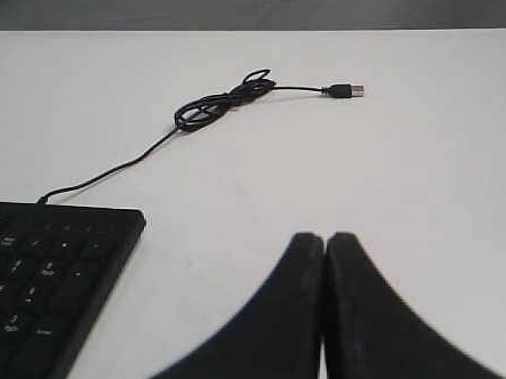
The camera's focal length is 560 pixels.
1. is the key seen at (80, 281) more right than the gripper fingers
no
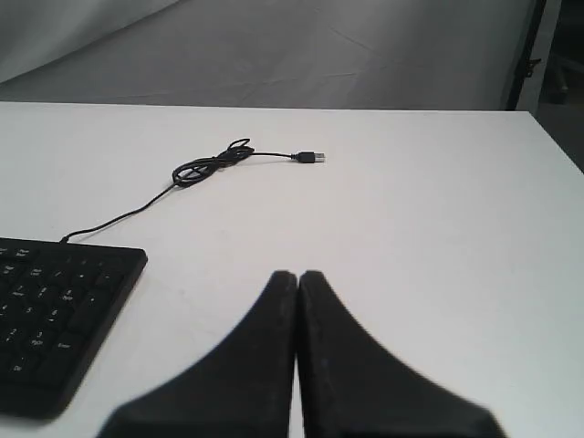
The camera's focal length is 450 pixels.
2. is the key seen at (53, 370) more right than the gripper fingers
no
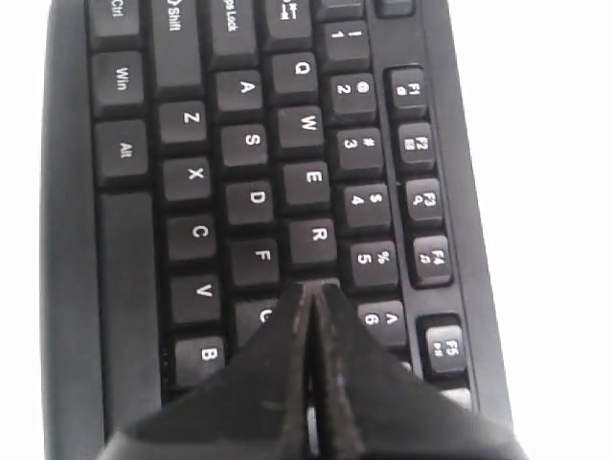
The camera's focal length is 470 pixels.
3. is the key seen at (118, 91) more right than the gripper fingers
no
